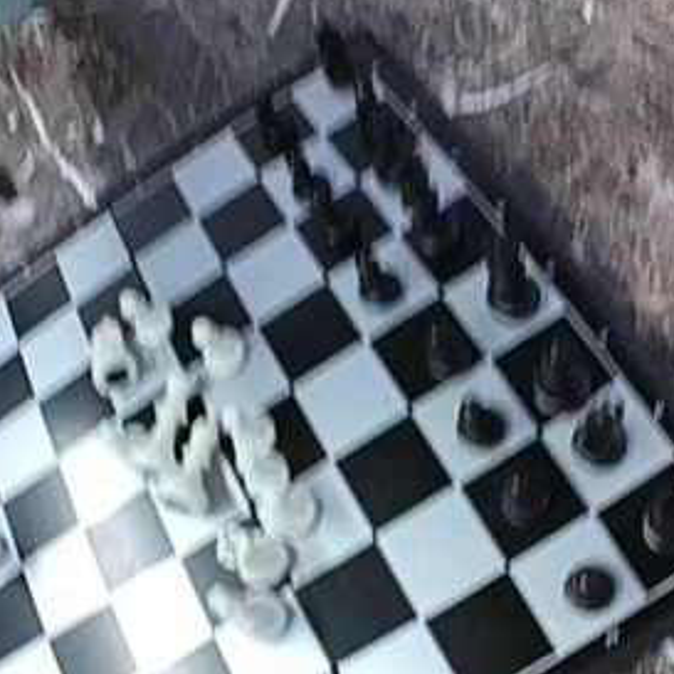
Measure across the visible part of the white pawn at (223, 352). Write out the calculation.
Real size ≈ 2.2 cm
Endpoints: (209, 320), (233, 374)
Apparent size = √((233 - 209)² + (374 - 320)²) = 59 px
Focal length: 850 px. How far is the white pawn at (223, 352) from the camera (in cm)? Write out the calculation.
Distance from the camera = focal length × real size / apparent size = 850 × 2.2 / 59 = 31.7 cm
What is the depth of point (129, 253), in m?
0.352
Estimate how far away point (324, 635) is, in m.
0.269
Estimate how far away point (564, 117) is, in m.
0.323
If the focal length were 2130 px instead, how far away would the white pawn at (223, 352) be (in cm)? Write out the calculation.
Distance from the camera = focal length × real size / apparent size = 2130 × 2.2 / 59 = 79.4 cm
